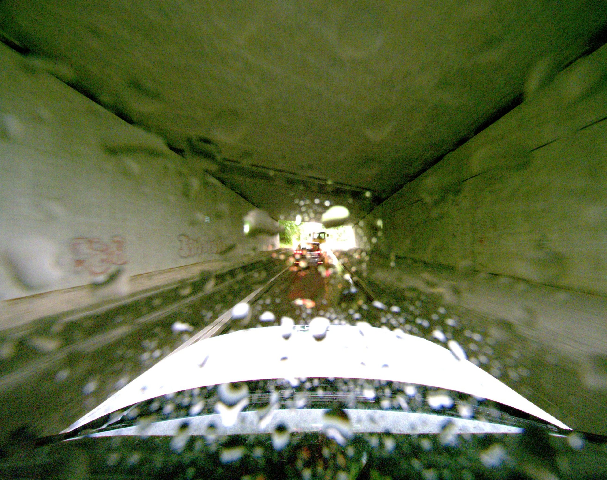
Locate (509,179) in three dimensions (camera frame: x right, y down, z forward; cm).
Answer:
(670, -194, 755)

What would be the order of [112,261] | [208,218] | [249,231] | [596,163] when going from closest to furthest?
[596,163] → [112,261] → [208,218] → [249,231]

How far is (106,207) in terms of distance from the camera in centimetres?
823

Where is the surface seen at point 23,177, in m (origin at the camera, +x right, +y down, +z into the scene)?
(-7.44, -1.57, 5.94)

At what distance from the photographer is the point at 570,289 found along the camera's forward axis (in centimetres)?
573

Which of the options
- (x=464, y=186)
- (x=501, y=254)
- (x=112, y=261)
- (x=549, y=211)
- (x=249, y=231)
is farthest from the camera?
(x=249, y=231)

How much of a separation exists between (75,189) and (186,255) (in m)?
6.30

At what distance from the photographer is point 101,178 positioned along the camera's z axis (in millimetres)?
8066

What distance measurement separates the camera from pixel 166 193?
1140 cm

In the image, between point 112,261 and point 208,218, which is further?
point 208,218

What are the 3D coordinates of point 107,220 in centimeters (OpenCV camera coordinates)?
(-726, -65, 821)

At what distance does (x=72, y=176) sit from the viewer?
7.10m

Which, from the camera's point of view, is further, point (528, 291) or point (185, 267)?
point (185, 267)

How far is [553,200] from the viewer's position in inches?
241

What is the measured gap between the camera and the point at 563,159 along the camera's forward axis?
5846mm

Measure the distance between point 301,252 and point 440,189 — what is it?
802cm

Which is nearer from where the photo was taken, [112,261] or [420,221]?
[112,261]

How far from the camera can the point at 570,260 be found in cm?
575

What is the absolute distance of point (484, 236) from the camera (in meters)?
8.74

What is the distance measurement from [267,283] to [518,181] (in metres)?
8.85

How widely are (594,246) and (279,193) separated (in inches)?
791

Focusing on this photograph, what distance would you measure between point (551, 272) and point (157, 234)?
14.5 metres

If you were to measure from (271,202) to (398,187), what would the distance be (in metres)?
13.9
